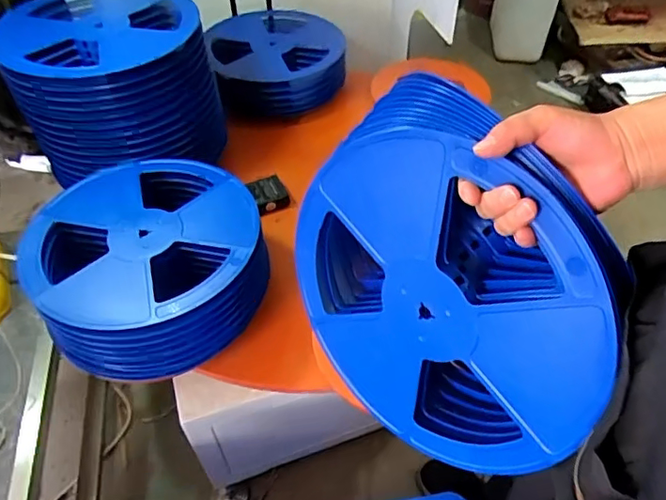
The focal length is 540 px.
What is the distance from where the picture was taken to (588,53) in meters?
2.086

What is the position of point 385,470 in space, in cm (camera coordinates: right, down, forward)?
(11.9, 49.4, 121.6)

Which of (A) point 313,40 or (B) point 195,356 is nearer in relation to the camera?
(B) point 195,356

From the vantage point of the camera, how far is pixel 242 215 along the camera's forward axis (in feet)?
2.723

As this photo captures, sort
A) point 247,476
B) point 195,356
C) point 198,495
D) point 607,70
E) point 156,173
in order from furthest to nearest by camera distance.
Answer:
point 607,70, point 198,495, point 247,476, point 156,173, point 195,356

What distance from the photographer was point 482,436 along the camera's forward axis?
511 millimetres

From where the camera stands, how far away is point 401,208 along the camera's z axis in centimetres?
47.3

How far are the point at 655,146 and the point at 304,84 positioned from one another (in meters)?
0.899

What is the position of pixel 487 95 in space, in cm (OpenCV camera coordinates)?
(37.1, -37.0, 128.1)

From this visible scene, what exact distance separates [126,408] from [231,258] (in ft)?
2.499

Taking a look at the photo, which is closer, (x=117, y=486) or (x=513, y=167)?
(x=513, y=167)

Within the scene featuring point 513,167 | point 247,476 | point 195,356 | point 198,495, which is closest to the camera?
point 513,167

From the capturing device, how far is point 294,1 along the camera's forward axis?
1.348m

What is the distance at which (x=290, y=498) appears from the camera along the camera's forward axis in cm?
119.0

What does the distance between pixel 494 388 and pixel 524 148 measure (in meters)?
0.207

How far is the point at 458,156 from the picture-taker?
0.407 meters

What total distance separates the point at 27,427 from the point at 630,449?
83.2cm

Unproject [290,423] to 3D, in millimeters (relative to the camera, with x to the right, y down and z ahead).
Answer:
(-77, 318, 1008)

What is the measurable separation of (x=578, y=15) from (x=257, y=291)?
206.6 centimetres

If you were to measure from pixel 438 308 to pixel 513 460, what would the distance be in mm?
150

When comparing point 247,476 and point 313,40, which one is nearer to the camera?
point 247,476

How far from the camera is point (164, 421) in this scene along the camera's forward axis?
1.326 m

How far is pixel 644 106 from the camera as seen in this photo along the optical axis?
0.369m
